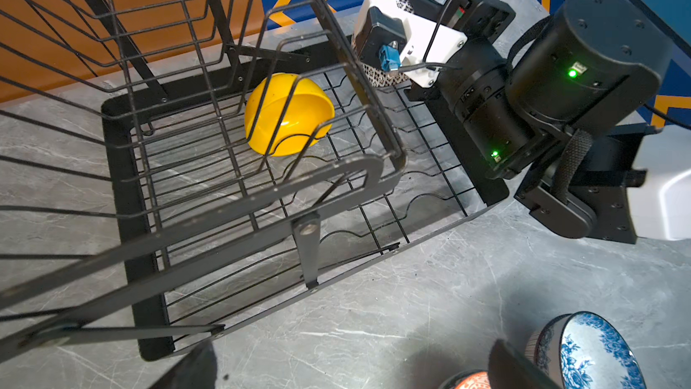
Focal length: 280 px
Would you say the end effector should go up or down, in its camera view, to point directly at the yellow bowl at (310, 109)? Reply in plain English.
Answer:
That's a move up.
Depth reading at the yellow bowl at (310, 109)? Roughly is fine. Reply in plain English.
Answer:
Maybe 0.36 metres.
Relative to my gripper, is the yellow bowl at (310, 109) on the left or the right? Reply in plain English.
Answer:
It's left for the yellow bowl at (310, 109).
